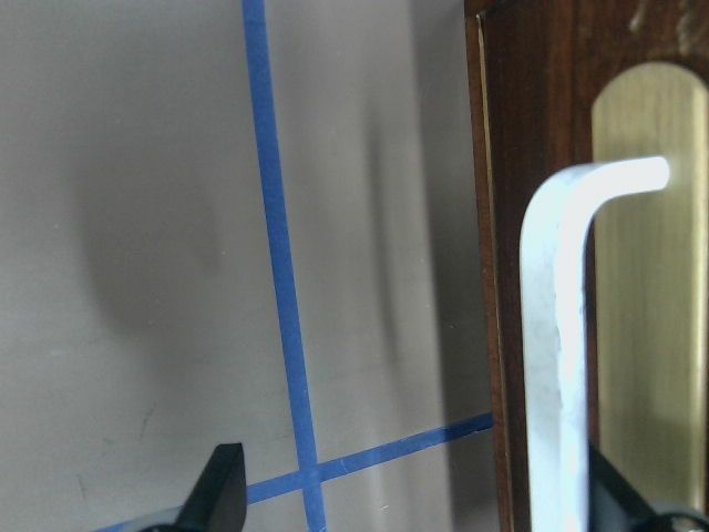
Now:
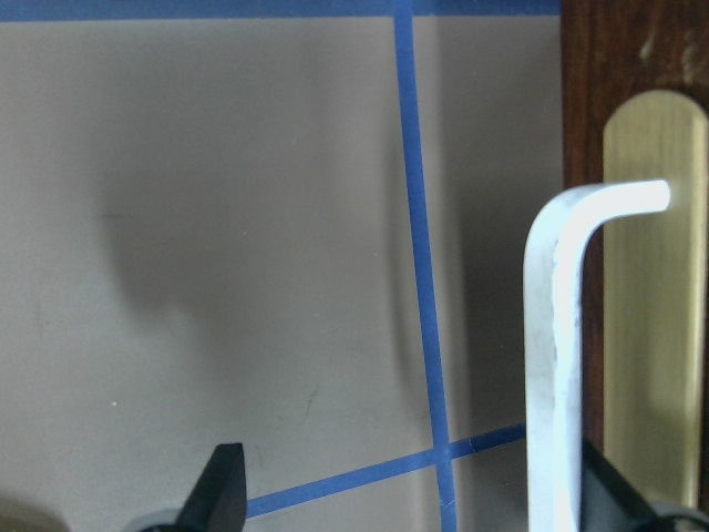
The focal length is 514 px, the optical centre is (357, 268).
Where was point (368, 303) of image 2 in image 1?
[216, 308]
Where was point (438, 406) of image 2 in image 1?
[303, 423]
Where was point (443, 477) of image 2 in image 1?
[311, 502]
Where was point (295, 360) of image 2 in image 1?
[125, 375]
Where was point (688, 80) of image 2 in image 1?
moved
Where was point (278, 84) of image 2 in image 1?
[97, 53]
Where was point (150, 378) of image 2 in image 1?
out of view
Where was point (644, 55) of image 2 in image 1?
moved
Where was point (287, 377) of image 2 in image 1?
[115, 394]
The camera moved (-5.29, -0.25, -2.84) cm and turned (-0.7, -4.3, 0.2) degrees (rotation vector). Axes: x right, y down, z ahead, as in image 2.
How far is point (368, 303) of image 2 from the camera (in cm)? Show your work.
In image 1: (216, 308)
Lens distortion: small
Corrected for the turn = (216, 308) rotated by (0.7, 4.3, -0.2) degrees = (257, 301)
Shift in x = 257 - 368 = -111 px
Pixels from centre = 257 - 357 = -100 px
Depth = (focal length * move right - pixels from centre * move ahead) / shift = (514 * (-5.29) - (-100) * (-2.84)) / (-111) = (-2719.06 - 284) / (-111) = -3003.06 / (-111) = 27.1 cm
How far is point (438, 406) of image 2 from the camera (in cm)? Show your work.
In image 1: (303, 423)
Lens distortion: small
Corrected for the turn = (303, 423) rotated by (0.7, 4.3, -0.2) degrees = (342, 416)
Shift in x = 342 - 438 = -96 px
Pixels from centre = 342 - 357 = -15 px
Depth = (focal length * move right - pixels from centre * move ahead) / shift = (514 * (-5.29) - (-15) * (-2.84)) / (-96) = (-2719.06 - 42.6) / (-96) = -2761.66 / (-96) = 28.8 cm
